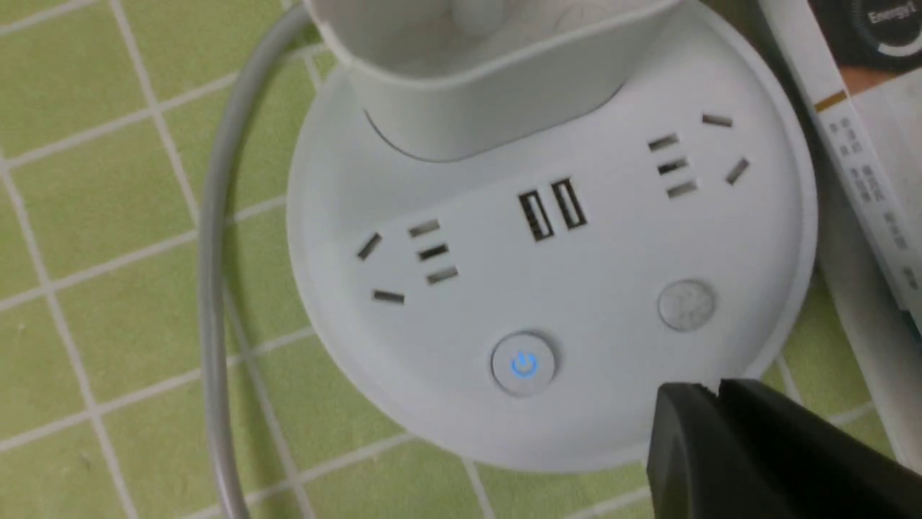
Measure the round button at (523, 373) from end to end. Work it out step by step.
Physical size ~ 1.5 cm
Edges: (523, 333), (523, 396)
Apparent size = 396 - 333 = 63 px
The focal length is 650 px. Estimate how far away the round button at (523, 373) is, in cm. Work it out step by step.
Distance from the camera = focal length * physical size / apparent size = 650 * 1.5 / 63 = 15.5 cm
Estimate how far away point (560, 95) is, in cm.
13.1
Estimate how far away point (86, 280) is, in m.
0.185
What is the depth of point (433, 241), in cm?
15.6
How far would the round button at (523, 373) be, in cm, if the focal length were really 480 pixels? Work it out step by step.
Distance from the camera = focal length * physical size / apparent size = 480 * 1.5 / 63 = 11.4 cm
